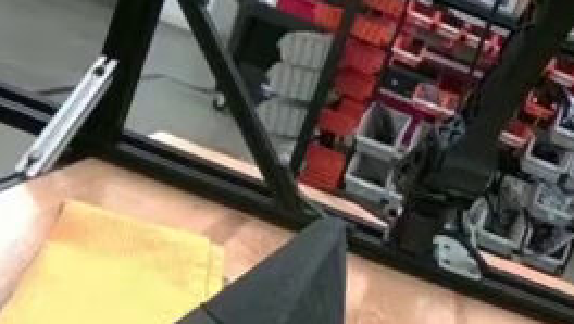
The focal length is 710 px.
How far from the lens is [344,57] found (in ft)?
9.08

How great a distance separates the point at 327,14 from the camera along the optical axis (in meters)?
2.88

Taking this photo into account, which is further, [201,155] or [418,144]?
[201,155]

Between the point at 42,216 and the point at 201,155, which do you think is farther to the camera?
the point at 201,155

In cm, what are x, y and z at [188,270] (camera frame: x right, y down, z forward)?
(-6.8, 7.9, 54.5)

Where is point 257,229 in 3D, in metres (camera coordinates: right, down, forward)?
(-0.026, 0.069, 0.752)

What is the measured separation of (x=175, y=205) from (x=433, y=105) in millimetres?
1751

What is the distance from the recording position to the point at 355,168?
2.61 m

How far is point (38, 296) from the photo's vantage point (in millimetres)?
470

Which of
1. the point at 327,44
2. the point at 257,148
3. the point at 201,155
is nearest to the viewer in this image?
the point at 257,148

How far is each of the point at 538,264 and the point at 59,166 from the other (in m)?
1.91

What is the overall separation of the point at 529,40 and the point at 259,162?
318 millimetres

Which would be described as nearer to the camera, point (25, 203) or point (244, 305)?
point (244, 305)

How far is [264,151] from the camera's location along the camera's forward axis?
2.565 ft

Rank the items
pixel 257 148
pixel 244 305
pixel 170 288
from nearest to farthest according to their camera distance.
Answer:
pixel 244 305 → pixel 170 288 → pixel 257 148

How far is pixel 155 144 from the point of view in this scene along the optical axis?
0.85m

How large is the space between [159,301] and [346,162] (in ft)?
7.32

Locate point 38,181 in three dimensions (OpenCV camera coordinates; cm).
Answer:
(-22.2, 1.7, 70.9)

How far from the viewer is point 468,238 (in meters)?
0.82

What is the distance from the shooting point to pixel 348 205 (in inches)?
34.38

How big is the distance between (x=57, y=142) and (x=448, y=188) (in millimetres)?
388

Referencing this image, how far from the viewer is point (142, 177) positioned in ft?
2.63

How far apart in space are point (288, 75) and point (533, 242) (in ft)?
4.06
